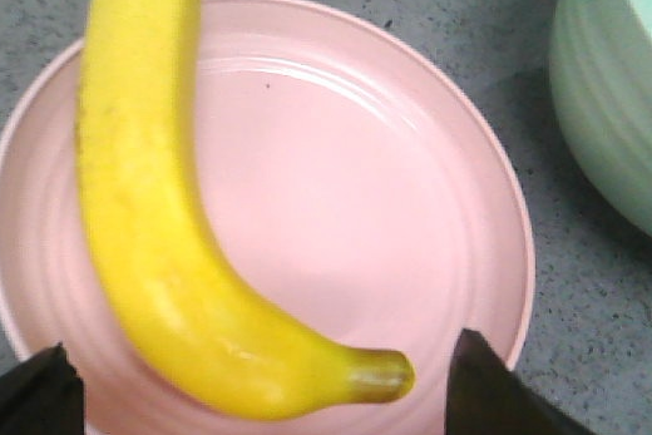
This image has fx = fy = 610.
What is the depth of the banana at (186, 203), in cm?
19.6
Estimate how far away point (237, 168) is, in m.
0.246
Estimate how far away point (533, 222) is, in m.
0.272
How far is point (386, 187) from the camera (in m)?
0.256
